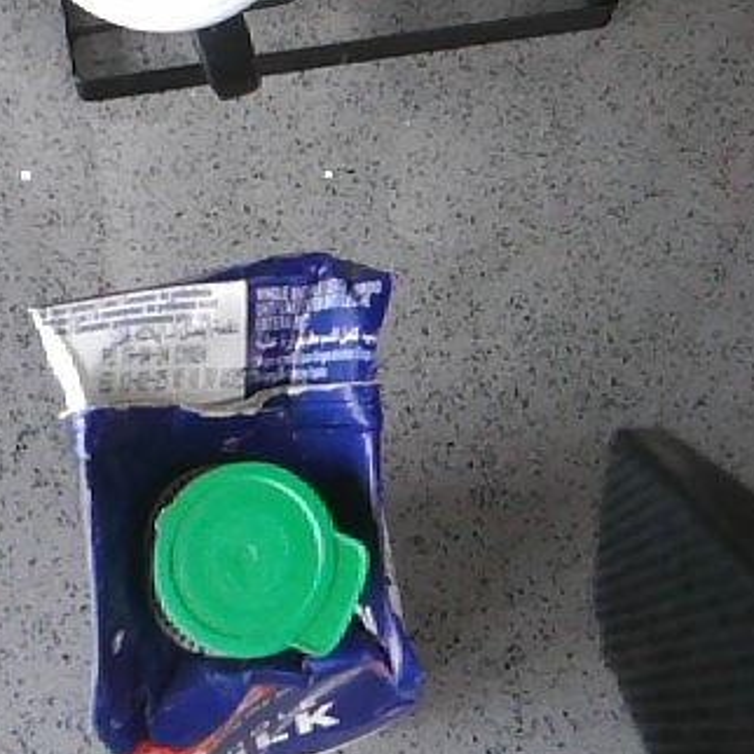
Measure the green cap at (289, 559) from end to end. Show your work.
Physical span ≈ 3.6 cm
Edges: (155, 559), (366, 559)
Span in pixels = 366 - 155 = 211 px
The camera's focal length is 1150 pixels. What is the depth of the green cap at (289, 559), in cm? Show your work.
Distance = focal length × physical span / span in pixels = 1150 × 3.6 / 211 = 19.6 cm
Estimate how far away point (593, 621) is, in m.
0.383
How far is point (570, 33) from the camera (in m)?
0.495
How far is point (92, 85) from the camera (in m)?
0.460
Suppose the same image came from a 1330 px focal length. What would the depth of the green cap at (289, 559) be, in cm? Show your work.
Distance = focal length × physical span / span in pixels = 1330 × 3.6 / 211 = 22.7 cm
